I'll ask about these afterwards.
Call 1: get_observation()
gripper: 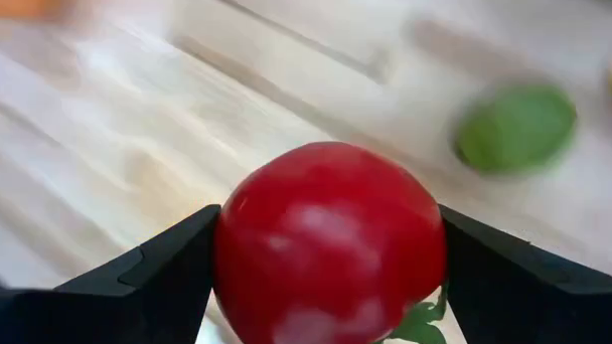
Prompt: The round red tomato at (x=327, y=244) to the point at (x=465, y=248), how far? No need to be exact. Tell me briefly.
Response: Somewhere around 0.04m.

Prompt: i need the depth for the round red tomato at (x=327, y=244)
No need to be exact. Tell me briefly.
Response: I'd estimate 0.07m.

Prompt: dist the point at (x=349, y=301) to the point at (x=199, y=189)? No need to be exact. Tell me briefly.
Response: Around 0.20m, point to point.

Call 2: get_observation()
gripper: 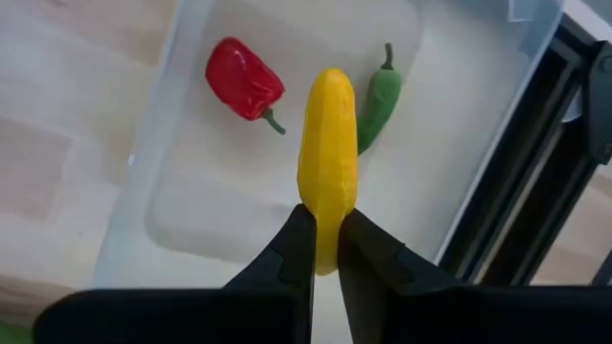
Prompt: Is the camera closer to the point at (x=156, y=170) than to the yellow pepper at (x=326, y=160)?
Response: No

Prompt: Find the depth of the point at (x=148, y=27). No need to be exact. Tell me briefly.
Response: Around 0.14m.

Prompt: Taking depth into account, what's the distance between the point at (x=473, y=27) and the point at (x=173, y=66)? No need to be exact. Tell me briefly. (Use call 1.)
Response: Around 0.20m.

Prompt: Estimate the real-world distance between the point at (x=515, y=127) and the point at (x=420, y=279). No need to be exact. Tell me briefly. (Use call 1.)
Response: Straight line: 0.11m.

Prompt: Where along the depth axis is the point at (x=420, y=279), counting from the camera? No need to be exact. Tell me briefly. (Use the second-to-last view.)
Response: Looks like 0.08m.

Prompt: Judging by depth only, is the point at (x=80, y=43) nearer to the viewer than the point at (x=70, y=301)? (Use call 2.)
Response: No

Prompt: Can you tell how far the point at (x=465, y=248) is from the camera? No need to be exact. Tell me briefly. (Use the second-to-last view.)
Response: Estimated at 0.09m.

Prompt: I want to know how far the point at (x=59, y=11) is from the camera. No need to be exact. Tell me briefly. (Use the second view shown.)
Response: Maybe 0.13m.

